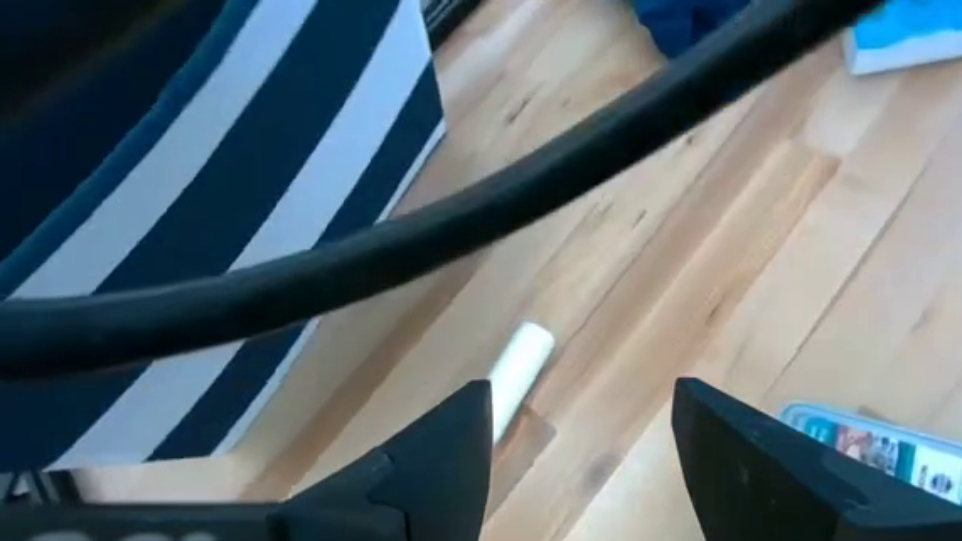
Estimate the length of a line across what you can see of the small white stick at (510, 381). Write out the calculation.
Physical size ≈ 2.8 cm
Opposite edges: (491, 370), (527, 391)
Size in pixels = √((527 - 491)² + (391 - 370)²) = 42 px
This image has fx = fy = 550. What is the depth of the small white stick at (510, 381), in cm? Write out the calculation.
Distance = focal length × physical size / size in pixels = 550 × 2.8 / 42 = 36.7 cm
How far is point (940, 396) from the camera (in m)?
0.295
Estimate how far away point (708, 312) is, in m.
0.356
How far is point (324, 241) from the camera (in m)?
0.385
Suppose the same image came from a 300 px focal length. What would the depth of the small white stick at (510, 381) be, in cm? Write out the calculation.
Distance = focal length × physical size / size in pixels = 300 × 2.8 / 42 = 20.0 cm
